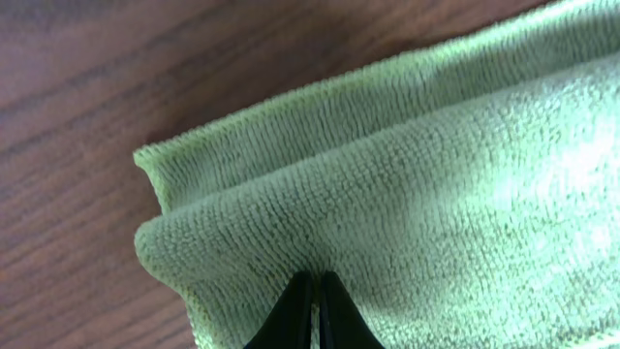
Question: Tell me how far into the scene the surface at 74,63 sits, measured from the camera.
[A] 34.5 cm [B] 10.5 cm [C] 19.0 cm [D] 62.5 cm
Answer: B

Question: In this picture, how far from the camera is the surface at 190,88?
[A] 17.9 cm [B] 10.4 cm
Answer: B

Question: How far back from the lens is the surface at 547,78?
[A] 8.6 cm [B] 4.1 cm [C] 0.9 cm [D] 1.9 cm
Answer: A

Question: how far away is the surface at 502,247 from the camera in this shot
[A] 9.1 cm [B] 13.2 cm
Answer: A

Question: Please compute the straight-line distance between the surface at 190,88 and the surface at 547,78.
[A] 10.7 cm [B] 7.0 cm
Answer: A

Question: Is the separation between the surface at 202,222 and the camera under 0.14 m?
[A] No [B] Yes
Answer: B

